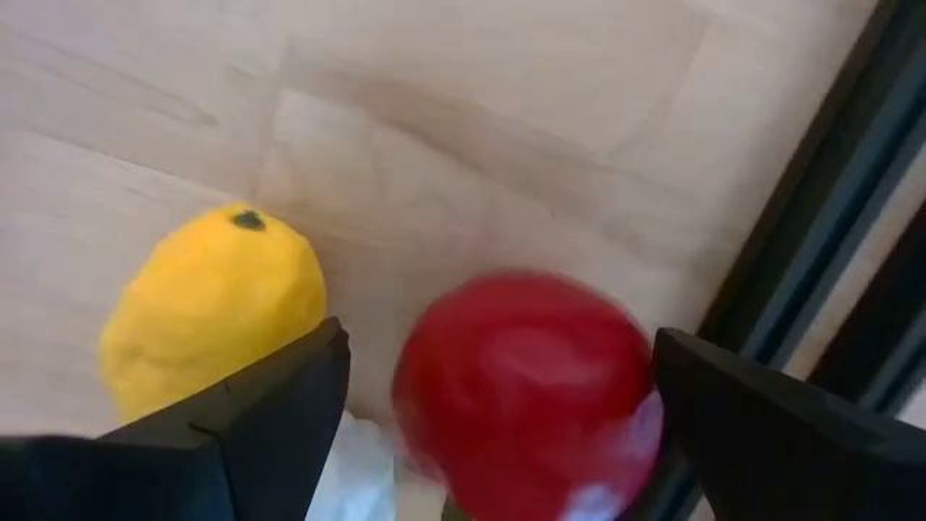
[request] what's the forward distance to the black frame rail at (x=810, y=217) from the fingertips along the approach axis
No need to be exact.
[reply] 4 centimetres
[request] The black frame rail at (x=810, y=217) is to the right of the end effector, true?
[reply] Yes
